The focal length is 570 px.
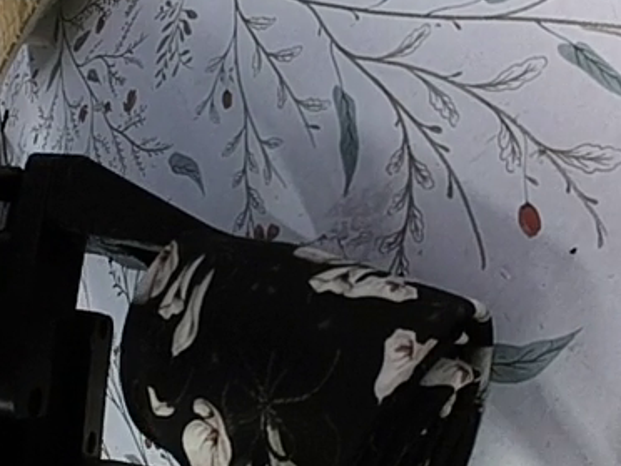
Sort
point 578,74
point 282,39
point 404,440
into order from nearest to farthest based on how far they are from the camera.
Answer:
point 404,440 < point 578,74 < point 282,39

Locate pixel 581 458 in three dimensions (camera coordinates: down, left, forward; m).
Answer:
(0.052, -0.062, 0.113)

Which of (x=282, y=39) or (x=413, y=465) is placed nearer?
(x=413, y=465)

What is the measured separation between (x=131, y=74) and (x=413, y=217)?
18.5cm

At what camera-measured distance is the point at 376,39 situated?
0.553ft

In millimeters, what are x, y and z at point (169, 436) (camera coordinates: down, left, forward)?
(46, 32, 121)

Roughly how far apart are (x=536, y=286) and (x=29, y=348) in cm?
12.7

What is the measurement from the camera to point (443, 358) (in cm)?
10.7

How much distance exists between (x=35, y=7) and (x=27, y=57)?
0.122m

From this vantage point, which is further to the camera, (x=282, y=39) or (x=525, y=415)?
(x=282, y=39)

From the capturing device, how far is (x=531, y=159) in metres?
0.131

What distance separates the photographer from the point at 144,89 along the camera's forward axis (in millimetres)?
262

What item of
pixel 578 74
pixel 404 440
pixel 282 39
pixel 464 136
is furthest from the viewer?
pixel 282 39

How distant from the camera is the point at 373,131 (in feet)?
0.543

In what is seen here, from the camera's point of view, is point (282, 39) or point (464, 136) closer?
point (464, 136)

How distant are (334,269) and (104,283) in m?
0.182

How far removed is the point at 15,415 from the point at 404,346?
3.85 inches

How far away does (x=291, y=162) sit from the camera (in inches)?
7.37

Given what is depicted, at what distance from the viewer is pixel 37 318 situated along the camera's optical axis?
136 millimetres

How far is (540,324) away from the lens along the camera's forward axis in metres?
0.125

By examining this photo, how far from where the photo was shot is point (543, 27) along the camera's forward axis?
0.131 meters

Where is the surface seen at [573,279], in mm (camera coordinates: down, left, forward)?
(11, -60, 121)

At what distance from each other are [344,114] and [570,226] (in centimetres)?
7.9
